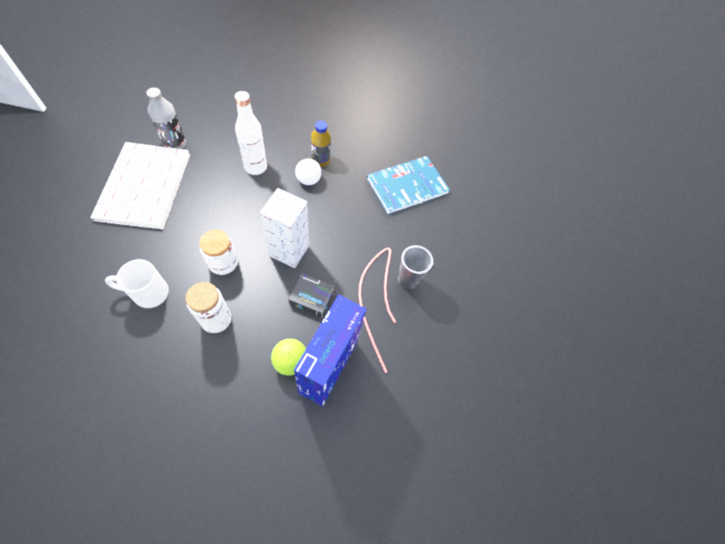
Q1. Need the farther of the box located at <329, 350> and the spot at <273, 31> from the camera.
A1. The farther one is the spot at <273, 31>.

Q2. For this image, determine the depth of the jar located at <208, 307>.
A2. Maybe 79.7 centimeters.

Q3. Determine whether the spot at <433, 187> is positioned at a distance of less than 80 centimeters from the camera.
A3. No

